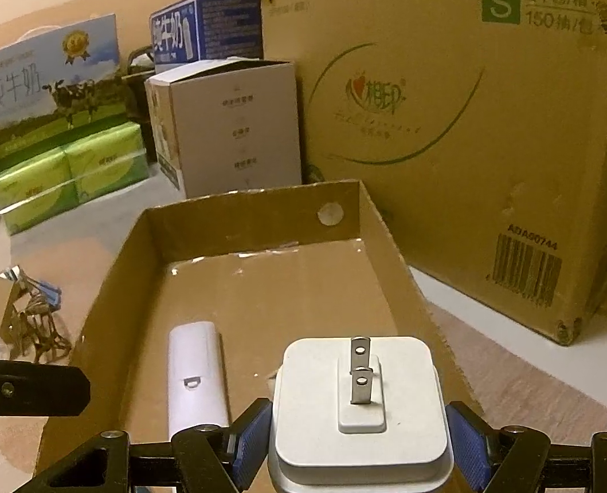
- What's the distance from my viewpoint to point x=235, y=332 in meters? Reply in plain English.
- Approximately 0.327m.
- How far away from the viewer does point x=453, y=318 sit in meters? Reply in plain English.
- It's about 0.320m away.
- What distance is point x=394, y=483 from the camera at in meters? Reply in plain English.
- It's 0.101m away.
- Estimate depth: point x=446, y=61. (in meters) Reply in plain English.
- Roughly 0.278m from the viewpoint.
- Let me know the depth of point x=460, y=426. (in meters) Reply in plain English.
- Estimated at 0.103m.
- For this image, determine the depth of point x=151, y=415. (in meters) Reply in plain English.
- Close to 0.260m.
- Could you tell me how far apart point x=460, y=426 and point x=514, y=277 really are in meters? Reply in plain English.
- ~0.227m
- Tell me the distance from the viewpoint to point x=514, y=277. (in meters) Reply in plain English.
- Estimated at 0.295m.
